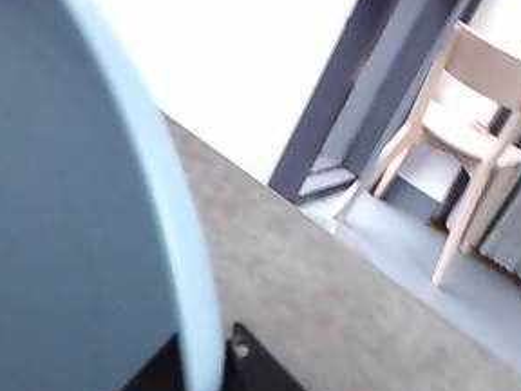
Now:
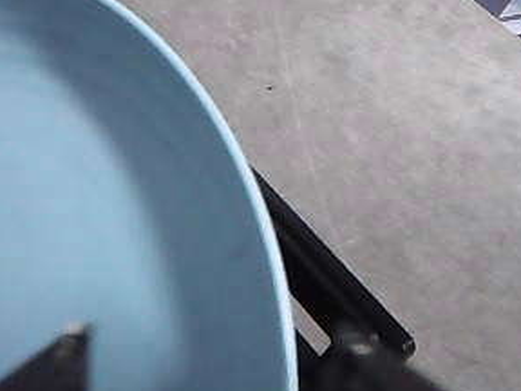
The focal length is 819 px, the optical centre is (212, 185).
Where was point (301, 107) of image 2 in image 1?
hidden
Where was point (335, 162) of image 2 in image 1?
hidden
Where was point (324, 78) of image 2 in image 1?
hidden
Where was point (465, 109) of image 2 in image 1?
[248, 281]
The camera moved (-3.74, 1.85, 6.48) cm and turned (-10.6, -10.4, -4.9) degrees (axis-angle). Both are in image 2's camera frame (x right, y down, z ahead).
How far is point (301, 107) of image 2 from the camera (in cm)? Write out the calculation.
Match in image 1: hidden, so can't triangulate
Depth: about 54.7 cm
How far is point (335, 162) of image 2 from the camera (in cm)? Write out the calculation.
Match in image 1: hidden, so can't triangulate
Depth: about 51.6 cm
